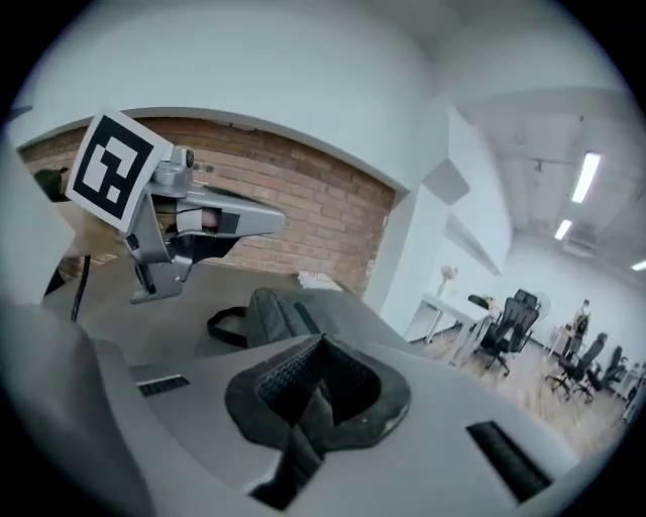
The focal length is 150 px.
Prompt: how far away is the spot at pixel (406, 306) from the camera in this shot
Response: 100.2 cm

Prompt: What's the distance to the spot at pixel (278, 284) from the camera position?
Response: 68.1 cm

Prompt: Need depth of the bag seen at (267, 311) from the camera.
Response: 26.8 cm

